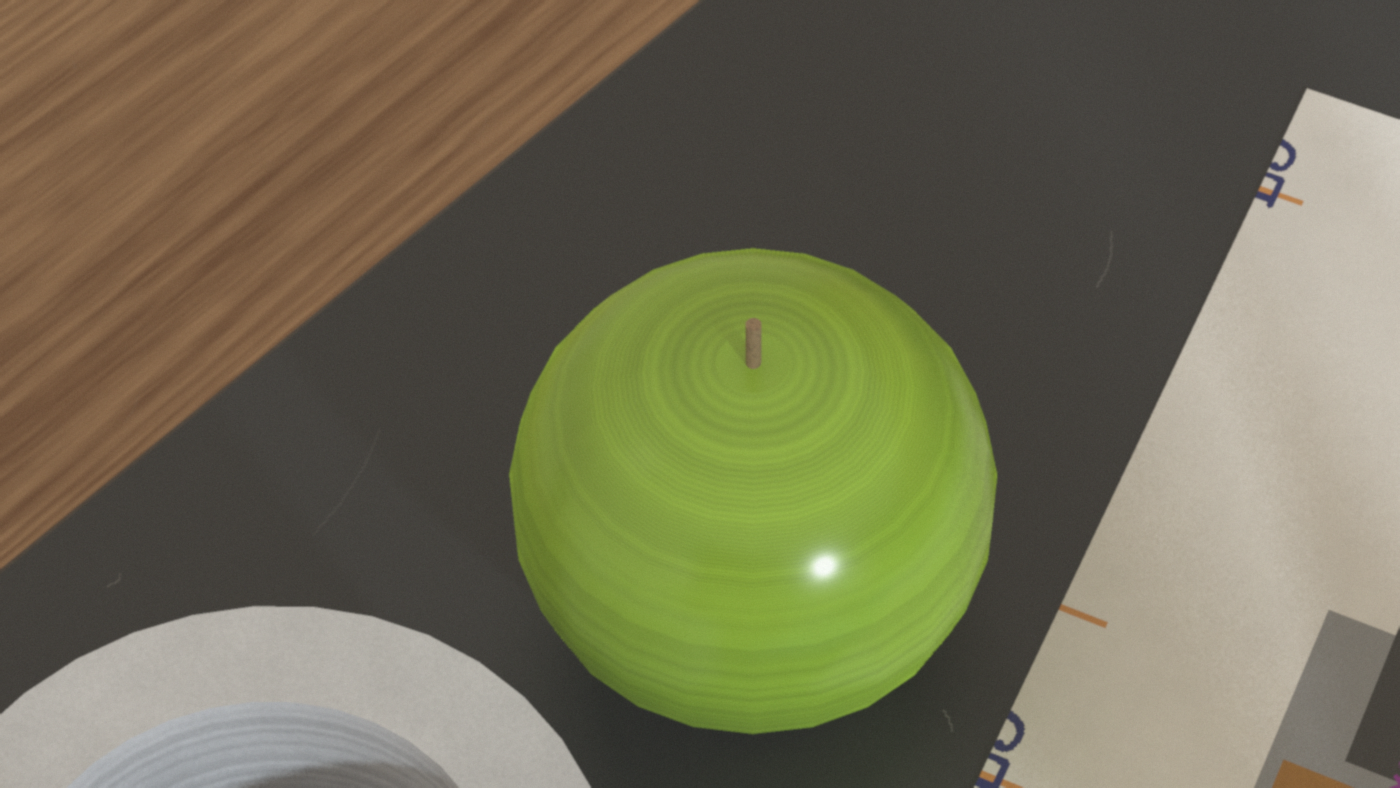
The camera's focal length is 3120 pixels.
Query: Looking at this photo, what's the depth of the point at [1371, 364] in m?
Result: Roughly 0.578 m.
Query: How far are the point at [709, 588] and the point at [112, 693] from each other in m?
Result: Roughly 0.095 m.
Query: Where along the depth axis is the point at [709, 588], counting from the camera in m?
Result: Roughly 0.483 m.
